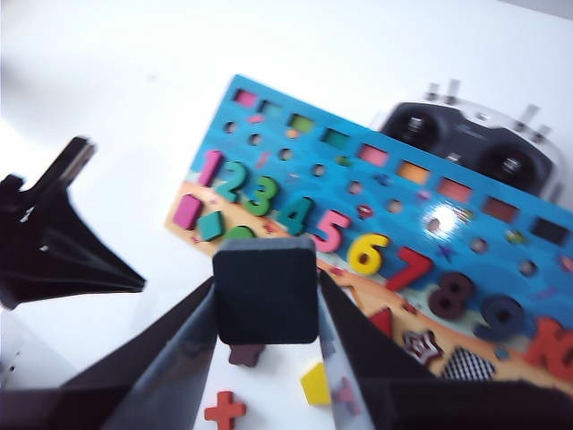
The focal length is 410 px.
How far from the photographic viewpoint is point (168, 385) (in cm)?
7.6

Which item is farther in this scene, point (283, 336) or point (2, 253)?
point (2, 253)

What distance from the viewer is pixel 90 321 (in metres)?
0.362

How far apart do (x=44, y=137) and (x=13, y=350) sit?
0.704 feet

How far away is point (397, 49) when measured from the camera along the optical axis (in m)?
0.355

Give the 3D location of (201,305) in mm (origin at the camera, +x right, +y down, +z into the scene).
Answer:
(-22, 22, 99)

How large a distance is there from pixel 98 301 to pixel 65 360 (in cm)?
5.7

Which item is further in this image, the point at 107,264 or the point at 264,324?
the point at 107,264

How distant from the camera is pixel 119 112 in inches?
16.56

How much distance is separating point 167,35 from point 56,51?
144 mm

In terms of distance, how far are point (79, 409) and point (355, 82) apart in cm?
34.6

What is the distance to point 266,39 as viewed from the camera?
39.5 cm

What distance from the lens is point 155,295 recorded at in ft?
1.160

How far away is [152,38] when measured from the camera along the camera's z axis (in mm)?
438

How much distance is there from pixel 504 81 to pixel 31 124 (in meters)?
0.464

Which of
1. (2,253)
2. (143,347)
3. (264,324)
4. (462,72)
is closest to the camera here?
(143,347)

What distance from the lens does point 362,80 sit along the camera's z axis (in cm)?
35.5

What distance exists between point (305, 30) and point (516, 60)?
183mm

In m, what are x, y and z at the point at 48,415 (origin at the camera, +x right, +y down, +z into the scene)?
(-0.026, 0.022, 0.044)

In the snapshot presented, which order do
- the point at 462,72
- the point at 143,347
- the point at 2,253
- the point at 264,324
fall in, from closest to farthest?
the point at 143,347 < the point at 264,324 < the point at 2,253 < the point at 462,72

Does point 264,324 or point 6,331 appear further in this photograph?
point 6,331

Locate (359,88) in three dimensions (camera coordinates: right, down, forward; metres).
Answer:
(0.059, -0.108, 0.353)

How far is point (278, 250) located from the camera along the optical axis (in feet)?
0.362
